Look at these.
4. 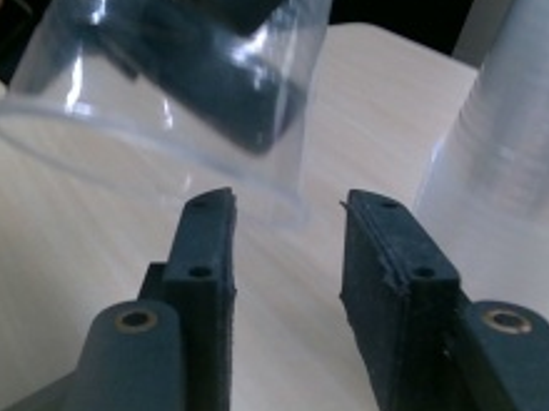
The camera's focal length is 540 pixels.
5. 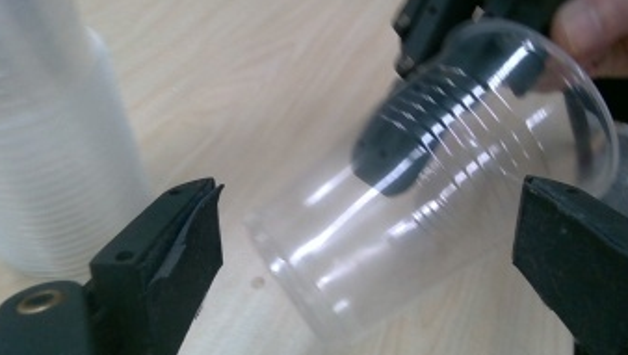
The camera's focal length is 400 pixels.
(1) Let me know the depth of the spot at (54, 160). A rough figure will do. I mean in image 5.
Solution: Estimated at 0.14 m.
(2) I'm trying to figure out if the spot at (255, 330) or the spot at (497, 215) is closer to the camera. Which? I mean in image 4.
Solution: Going with the spot at (497, 215).
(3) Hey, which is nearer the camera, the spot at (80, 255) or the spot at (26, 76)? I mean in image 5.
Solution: I'd say the spot at (26, 76).
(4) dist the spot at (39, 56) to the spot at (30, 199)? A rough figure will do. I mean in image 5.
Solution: approx 0.06 m
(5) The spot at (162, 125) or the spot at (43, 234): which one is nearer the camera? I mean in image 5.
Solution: The spot at (43, 234).
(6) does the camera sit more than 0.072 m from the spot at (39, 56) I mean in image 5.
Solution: Yep
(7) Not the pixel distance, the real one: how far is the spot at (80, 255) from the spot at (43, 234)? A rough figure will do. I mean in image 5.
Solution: Best guess: 0.02 m.
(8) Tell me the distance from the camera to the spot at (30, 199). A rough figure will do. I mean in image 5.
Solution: The camera is 0.15 m from the spot at (30, 199).
